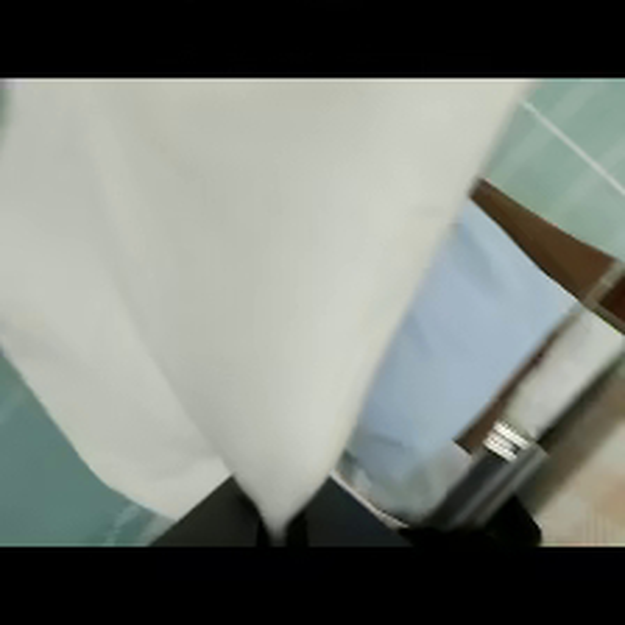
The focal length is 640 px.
Along the camera's viewing axis, point (352, 517) is 147 mm out.
